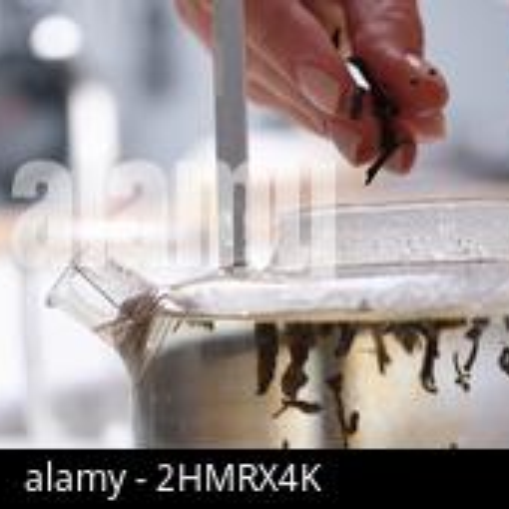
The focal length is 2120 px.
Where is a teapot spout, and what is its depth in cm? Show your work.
Location: (109, 303)
Edges: (70, 267), (148, 339)
Size in the image = sqrt((148 - 70)**2 + (339 - 267)**2) = 106 px
Actual size ~ 2.8 cm
Distance = focal length * actual size / size in the image = 2120 * 2.8 / 106 = 56.0 cm
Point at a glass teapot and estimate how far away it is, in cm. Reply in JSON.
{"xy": [417, 339], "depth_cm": 51.7}
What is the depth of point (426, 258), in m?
0.55
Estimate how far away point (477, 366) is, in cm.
52.0
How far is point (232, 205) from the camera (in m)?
0.54
